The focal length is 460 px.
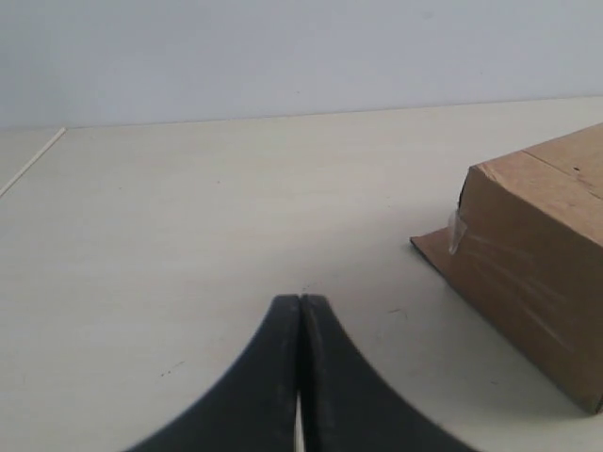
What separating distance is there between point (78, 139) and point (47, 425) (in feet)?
1.52

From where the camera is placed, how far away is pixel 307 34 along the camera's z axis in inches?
24.25

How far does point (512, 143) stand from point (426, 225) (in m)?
0.21

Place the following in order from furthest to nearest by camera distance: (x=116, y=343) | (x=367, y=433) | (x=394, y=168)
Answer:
(x=394, y=168)
(x=116, y=343)
(x=367, y=433)

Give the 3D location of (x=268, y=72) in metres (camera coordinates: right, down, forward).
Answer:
(-0.043, -0.185, 0.647)

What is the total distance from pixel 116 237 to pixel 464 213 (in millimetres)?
324

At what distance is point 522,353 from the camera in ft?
1.02

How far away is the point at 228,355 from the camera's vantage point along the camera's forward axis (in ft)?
1.08

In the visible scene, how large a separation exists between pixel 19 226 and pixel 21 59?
0.28m

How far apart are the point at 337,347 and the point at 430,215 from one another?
381 mm

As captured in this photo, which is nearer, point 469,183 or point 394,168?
point 469,183

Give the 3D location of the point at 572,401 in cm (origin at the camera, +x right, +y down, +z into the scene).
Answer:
(16.5, 11.9, 28.3)

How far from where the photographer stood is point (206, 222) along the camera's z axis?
0.47 m

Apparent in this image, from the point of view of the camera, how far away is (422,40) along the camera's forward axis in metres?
0.62

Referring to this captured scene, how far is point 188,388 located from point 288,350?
25.0 cm

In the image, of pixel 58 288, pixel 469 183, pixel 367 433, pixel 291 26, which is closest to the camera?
pixel 367 433

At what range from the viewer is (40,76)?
0.65 meters

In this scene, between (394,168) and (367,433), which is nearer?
(367,433)

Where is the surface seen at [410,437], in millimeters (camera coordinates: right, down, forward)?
(15, 31, 61)

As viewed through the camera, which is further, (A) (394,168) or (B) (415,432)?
(A) (394,168)

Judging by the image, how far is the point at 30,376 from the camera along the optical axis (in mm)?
327

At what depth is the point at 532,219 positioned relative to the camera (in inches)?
10.88

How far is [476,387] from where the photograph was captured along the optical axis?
29.3 centimetres
